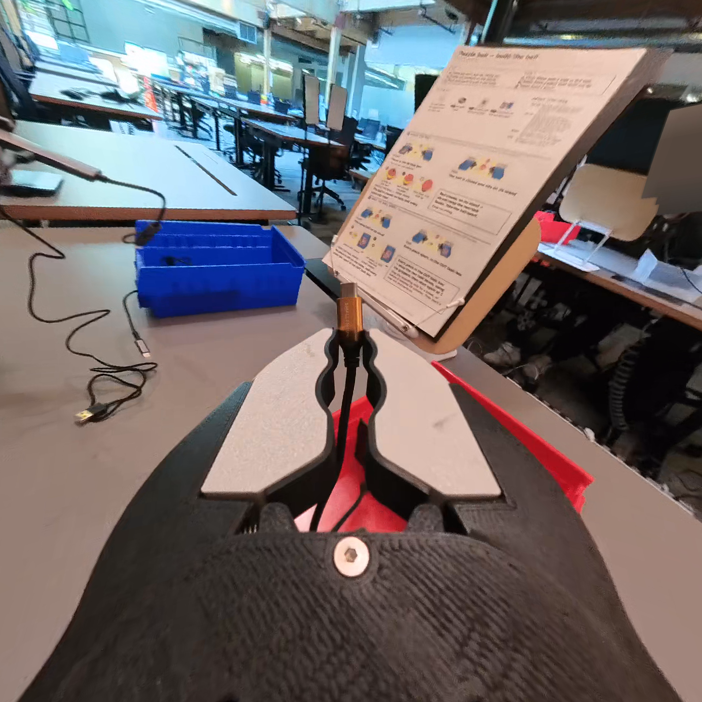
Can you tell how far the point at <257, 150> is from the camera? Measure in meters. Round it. 4.14 meters
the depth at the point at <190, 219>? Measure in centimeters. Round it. 90 centimeters
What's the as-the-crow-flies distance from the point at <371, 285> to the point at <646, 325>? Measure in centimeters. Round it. 140 centimeters
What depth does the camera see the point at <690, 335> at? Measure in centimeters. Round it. 114 centimeters
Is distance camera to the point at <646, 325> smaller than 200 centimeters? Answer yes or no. yes
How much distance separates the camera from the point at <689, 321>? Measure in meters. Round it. 1.09 meters
